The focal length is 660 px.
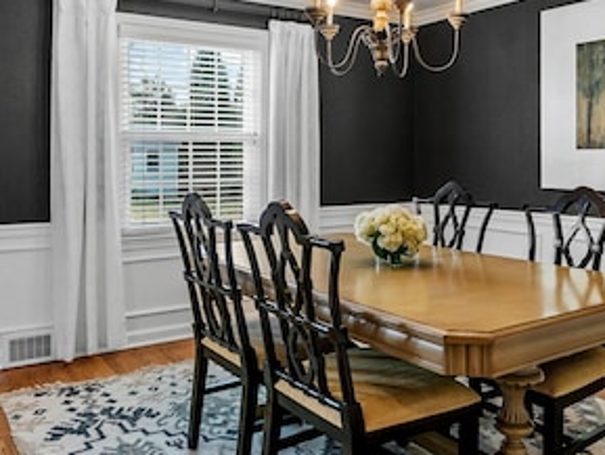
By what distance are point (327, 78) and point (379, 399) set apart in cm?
343

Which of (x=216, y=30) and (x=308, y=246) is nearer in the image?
(x=308, y=246)

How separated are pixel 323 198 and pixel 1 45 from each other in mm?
2495

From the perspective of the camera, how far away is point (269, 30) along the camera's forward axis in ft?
15.2

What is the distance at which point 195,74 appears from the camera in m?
4.45

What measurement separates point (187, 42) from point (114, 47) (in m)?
0.58

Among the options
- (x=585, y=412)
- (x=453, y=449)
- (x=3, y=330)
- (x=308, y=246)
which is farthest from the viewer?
(x=3, y=330)

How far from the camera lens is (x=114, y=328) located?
4.15 metres

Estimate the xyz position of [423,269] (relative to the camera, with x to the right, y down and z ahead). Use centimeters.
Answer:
(49, 16, 270)

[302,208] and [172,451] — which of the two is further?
[302,208]

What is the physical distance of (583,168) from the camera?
417 cm

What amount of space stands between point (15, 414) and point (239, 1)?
2946 millimetres

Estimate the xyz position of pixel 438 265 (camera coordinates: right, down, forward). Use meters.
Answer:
(0.57, 0.15, 2.79)

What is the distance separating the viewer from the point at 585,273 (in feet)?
8.41

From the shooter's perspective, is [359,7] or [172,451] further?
[359,7]

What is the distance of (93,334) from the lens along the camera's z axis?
407cm

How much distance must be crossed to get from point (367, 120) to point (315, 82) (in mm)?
692

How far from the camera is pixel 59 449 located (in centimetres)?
281

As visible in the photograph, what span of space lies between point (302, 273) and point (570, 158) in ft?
9.74

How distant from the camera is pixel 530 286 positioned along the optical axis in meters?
2.34

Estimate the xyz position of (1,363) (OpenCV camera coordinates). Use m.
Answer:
(-1.73, 0.77, 3.85)

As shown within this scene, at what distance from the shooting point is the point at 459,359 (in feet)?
5.82

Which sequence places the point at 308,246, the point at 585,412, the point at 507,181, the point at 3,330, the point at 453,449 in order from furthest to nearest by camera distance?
1. the point at 507,181
2. the point at 3,330
3. the point at 585,412
4. the point at 453,449
5. the point at 308,246
